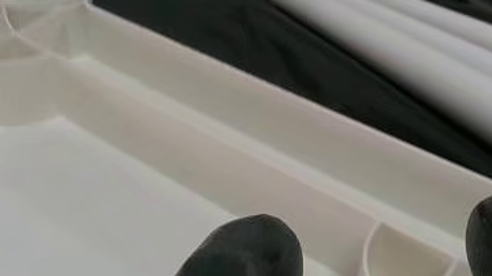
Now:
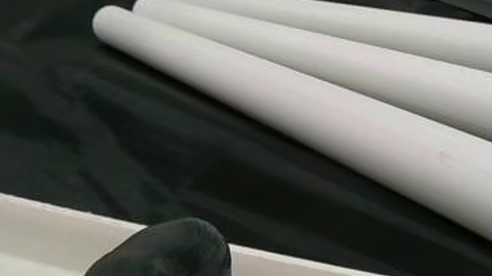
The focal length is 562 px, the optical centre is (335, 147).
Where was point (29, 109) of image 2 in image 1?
[223, 29]
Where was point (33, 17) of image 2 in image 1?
out of view
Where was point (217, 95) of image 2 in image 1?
[362, 58]
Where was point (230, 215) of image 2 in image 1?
hidden
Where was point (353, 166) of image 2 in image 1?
[459, 126]
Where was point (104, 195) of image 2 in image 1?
hidden
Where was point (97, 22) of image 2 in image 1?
out of view
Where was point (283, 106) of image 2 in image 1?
[415, 73]
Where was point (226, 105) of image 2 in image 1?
[368, 66]
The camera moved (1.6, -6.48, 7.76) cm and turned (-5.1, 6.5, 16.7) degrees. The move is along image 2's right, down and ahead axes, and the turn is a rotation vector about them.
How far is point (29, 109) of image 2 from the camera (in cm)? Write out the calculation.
Match in image 1: (223, 29)
Lens distortion: small
Without the rotation = (223, 29) rotated by (5.1, -6.5, -16.7) degrees = (114, 21)
Shift in y = 21 - 109 = -88 px
Pixels from centre = 21 - 147 = -126 px
Depth = (focal length × move down - pixels from centre × move ahead) / shift = (562 × (-6.48) - (-126) × 7.76) / (-88) = (-3641.76 - (-977.76)) / (-88) = -2664 / (-88) = 30.3 cm
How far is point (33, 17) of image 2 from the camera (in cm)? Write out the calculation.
Match in image 1: out of view, so can't triangulate
Estimated depth ≈ 40.6 cm
